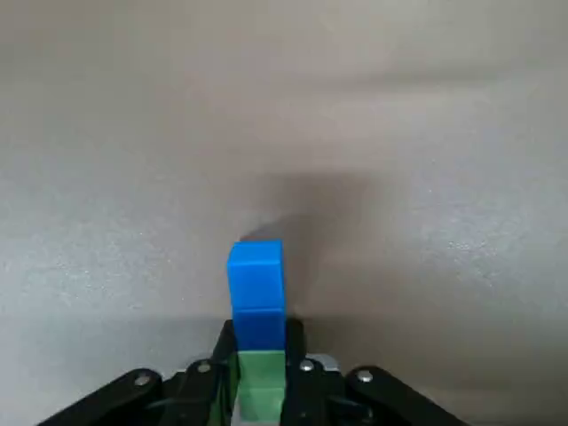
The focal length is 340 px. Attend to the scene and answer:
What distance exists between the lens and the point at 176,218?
142 millimetres

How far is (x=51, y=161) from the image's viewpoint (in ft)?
0.46

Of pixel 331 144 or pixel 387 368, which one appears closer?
pixel 331 144

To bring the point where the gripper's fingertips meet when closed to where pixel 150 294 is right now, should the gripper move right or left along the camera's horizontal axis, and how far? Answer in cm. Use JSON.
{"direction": "left", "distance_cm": 5.3}

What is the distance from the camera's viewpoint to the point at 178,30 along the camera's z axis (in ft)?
0.39

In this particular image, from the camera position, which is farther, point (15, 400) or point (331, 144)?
point (15, 400)

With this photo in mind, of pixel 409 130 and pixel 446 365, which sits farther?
pixel 446 365

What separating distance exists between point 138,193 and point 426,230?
116 mm

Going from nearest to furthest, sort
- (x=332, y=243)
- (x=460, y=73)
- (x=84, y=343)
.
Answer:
1. (x=460, y=73)
2. (x=332, y=243)
3. (x=84, y=343)

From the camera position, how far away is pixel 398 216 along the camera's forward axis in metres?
0.13

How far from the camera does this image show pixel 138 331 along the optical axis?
6.38 inches

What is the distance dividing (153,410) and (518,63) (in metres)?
0.15

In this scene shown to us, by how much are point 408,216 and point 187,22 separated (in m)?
0.11

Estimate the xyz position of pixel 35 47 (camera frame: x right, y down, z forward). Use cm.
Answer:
(-9.2, -6.2, 12.6)

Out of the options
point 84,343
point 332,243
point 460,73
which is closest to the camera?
point 460,73

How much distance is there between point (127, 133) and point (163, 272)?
6.1 cm

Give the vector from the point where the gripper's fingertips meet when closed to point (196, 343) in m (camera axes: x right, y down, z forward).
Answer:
(-0.033, 0.006, 0.005)

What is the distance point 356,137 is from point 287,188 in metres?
0.03

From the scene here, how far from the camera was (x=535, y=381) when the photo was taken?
14.9 cm

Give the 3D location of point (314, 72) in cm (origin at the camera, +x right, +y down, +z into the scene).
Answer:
(1.0, -5.0, 11.9)

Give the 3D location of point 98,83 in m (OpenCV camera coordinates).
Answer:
(-0.070, -0.049, 0.128)

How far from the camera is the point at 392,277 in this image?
14.1 centimetres

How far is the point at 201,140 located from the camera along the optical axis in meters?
0.13

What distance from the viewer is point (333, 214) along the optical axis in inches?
5.31

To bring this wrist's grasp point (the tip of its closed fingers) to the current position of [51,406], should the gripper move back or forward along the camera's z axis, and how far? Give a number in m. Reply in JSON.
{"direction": "forward", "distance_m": 0.028}

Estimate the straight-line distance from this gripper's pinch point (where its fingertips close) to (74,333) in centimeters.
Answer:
9.5
